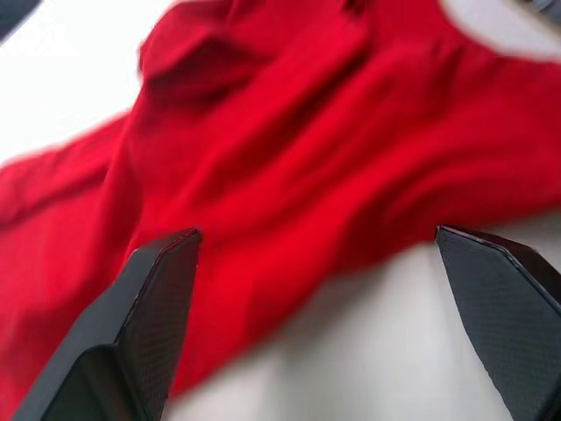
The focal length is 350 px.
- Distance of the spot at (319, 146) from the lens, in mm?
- About 121 millimetres
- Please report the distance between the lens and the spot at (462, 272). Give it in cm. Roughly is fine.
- About 9 centimetres
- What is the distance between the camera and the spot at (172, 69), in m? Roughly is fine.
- About 0.17 metres
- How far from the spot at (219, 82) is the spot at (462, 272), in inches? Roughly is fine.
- About 5 inches
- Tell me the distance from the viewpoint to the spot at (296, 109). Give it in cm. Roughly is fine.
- About 14 centimetres
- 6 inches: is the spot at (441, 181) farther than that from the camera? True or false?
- False
